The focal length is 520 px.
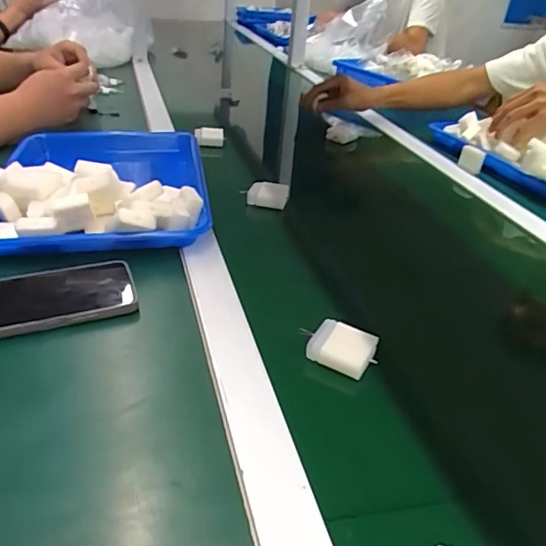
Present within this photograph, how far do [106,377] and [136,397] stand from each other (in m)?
0.033

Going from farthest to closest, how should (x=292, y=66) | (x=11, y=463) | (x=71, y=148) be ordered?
(x=292, y=66)
(x=71, y=148)
(x=11, y=463)

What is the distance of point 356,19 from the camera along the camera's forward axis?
4.426 feet

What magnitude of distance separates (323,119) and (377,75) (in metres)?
0.233

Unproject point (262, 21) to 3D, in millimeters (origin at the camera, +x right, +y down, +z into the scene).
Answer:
(-37, -902, 1841)

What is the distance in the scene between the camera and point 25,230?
0.493 metres

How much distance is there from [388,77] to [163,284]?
85.6 cm

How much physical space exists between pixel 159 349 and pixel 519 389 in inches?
36.33

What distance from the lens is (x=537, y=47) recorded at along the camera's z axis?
99.4 cm

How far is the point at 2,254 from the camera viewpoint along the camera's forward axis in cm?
50.8

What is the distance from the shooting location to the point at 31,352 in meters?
0.418

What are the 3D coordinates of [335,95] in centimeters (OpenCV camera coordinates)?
(11.5, -32.8, 95.1)

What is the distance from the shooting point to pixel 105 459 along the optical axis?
33.4cm

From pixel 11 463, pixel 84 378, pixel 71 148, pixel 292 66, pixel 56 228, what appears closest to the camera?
pixel 11 463

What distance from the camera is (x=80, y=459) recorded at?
1.087ft

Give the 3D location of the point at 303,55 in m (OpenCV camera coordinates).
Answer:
(0.083, -0.597, 1.410)

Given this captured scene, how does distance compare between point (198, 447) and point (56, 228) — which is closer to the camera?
point (198, 447)

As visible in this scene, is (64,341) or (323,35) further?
(323,35)

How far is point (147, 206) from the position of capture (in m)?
0.521

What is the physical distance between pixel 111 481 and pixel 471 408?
3.254ft

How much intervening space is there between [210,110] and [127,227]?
1503 mm

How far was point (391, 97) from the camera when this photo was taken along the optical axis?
1008 millimetres

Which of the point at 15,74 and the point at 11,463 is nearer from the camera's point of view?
the point at 11,463
